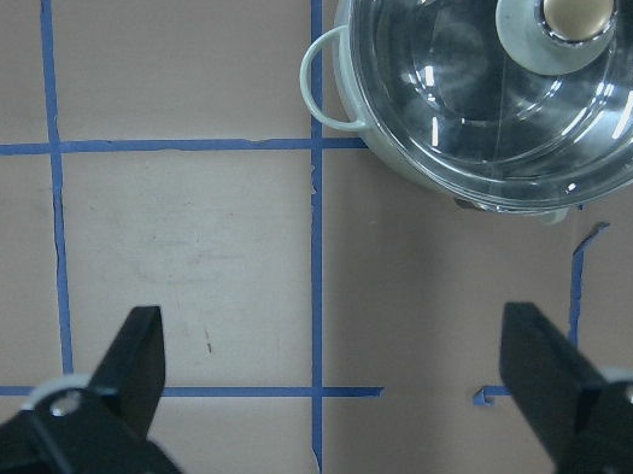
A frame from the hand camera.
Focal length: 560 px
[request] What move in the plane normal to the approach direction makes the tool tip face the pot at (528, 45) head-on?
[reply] right: 4.7 inches and up: 3.2 inches
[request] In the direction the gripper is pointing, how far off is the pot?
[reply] 7.3 inches
